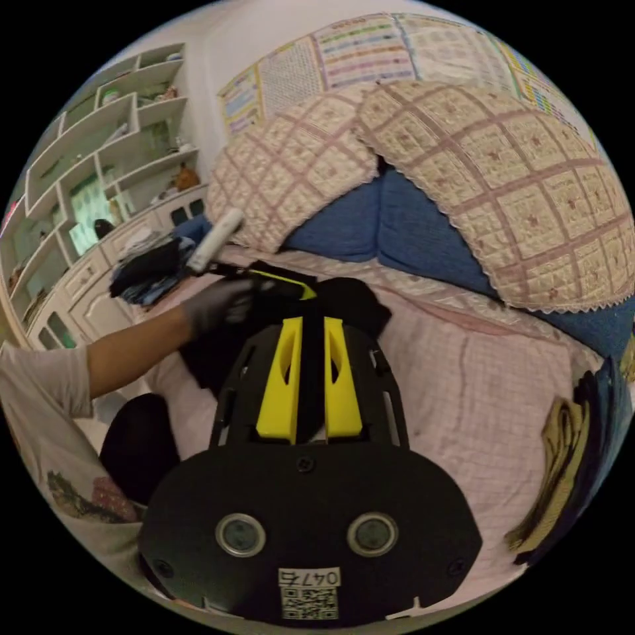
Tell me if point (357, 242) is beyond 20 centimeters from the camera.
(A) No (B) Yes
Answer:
(B) Yes
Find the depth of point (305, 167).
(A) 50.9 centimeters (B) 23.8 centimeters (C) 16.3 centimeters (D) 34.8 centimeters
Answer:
(A) 50.9 centimeters
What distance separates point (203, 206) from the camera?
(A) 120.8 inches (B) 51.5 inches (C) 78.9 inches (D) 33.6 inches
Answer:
(B) 51.5 inches
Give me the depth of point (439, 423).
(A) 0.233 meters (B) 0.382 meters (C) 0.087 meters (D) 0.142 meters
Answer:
(A) 0.233 meters
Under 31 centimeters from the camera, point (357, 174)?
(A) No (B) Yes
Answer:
(A) No
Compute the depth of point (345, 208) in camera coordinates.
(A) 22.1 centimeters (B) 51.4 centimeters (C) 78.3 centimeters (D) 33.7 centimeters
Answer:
(B) 51.4 centimeters
